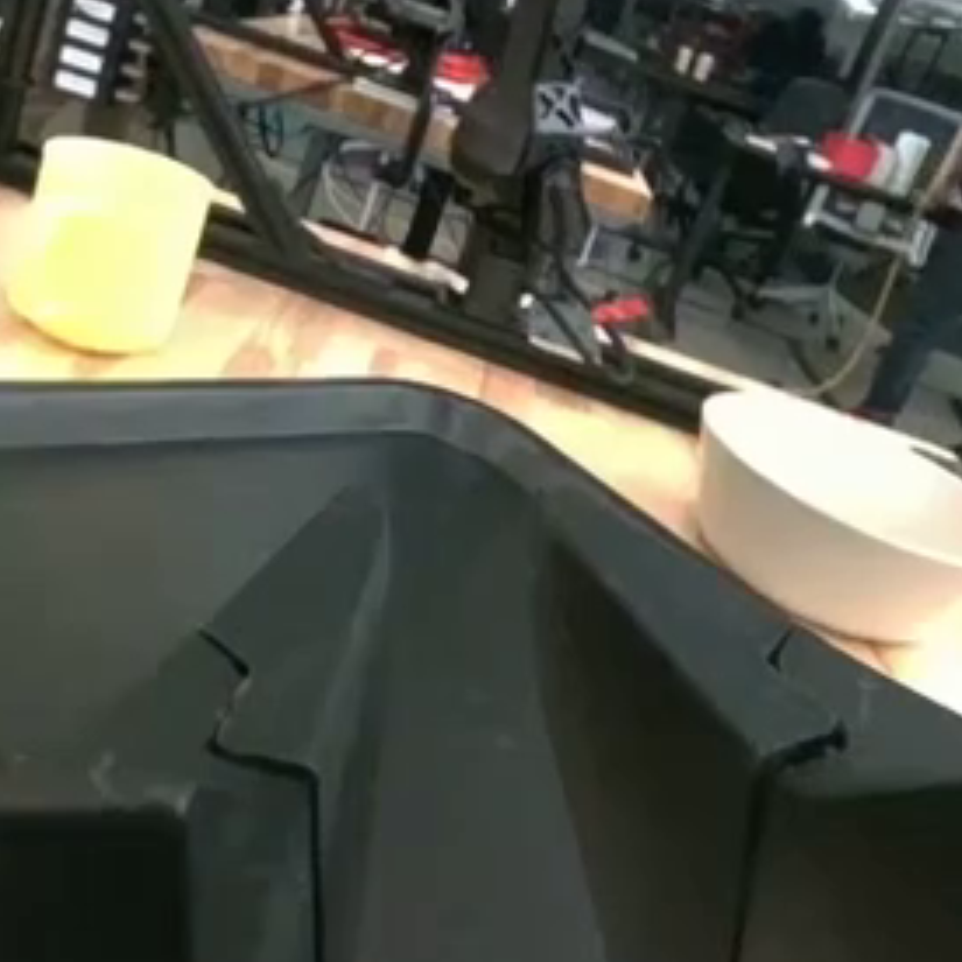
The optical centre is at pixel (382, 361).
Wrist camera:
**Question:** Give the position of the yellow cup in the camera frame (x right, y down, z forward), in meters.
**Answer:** (-0.122, -0.070, 0.552)

